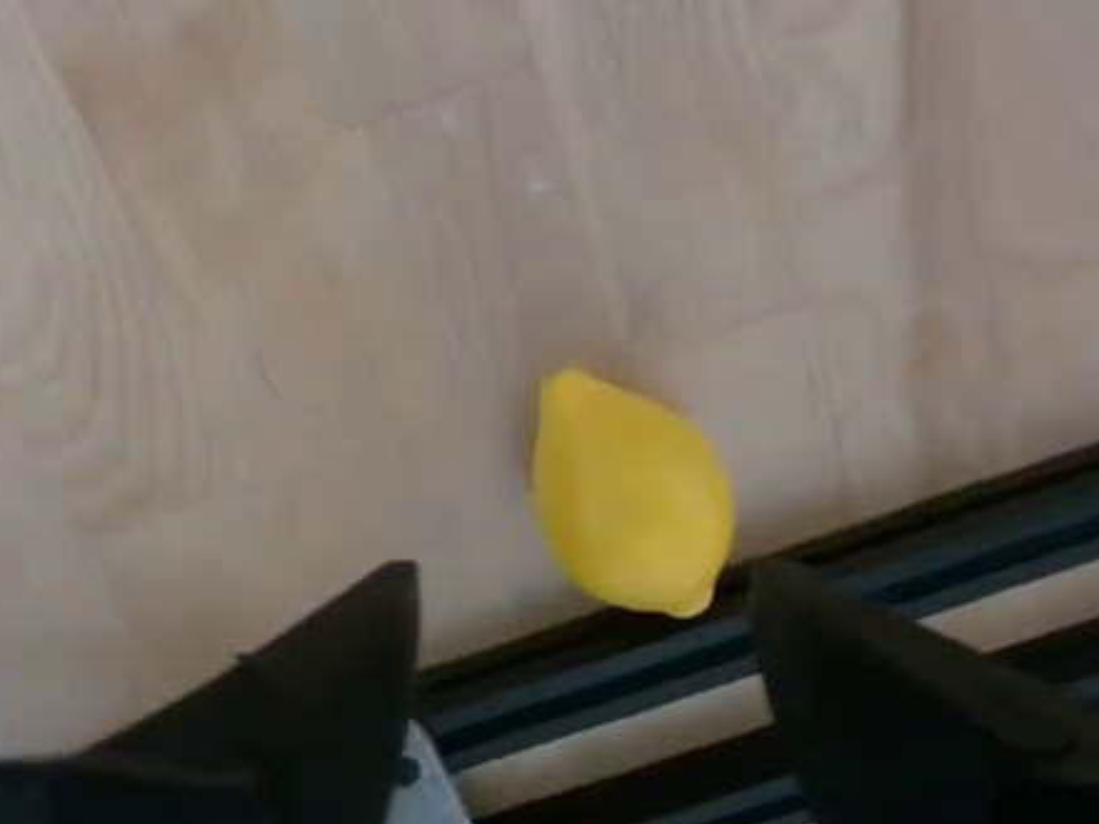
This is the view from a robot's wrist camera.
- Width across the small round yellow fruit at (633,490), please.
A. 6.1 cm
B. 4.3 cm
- B
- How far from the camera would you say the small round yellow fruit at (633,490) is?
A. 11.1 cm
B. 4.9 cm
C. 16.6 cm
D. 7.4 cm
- C
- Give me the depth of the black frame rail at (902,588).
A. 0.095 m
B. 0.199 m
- B
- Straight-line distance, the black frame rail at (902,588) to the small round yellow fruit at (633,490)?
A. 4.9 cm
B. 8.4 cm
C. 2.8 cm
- B
